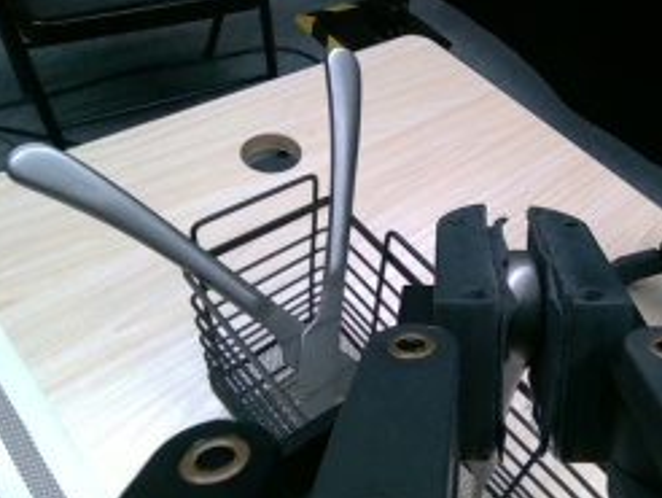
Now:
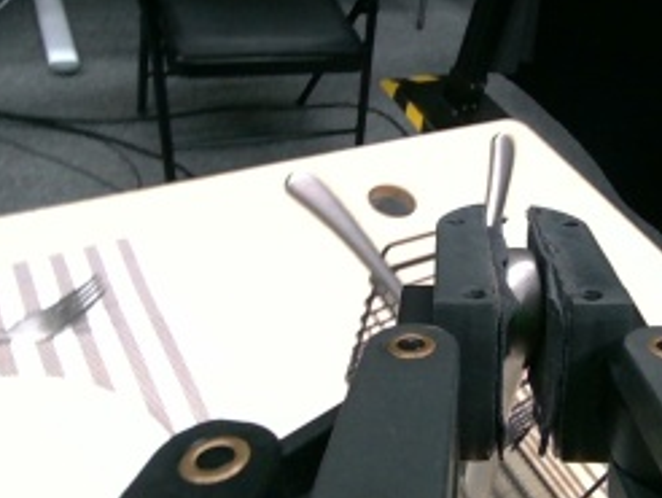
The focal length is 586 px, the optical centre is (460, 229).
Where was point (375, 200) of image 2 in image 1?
[254, 155]
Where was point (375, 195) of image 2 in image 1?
[253, 148]
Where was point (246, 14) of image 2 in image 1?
out of view
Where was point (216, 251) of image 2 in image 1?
[46, 253]
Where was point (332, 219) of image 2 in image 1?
[93, 205]
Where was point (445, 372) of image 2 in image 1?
on the gripper
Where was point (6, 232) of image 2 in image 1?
out of view
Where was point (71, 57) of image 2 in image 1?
out of view
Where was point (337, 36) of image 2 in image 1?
out of view
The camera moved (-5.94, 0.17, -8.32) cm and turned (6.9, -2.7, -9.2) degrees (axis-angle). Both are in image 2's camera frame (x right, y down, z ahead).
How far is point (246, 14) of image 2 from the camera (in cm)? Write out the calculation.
Match in image 1: out of view, so can't triangulate
Depth ≈ 116.0 cm
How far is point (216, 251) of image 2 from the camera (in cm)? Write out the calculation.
Match in image 1: (46, 253)
Lens distortion: small
With the camera's turn undone = (46, 253) rotated by (-6.9, 2.7, 9.2) degrees = (80, 259)
Disparity in x = 80 − 216 = -136 px
Pixels from centre = 80 − 460 = -380 px
Depth = (focal length × move right − pixels from centre × move ahead) ÷ disparity = (586 × (-5.94) − (-380) × (-8.32)) ÷ (-136) = (-3480.84 − 3161.6) ÷ (-136) = -6642.44 ÷ (-136) = 48.8 cm
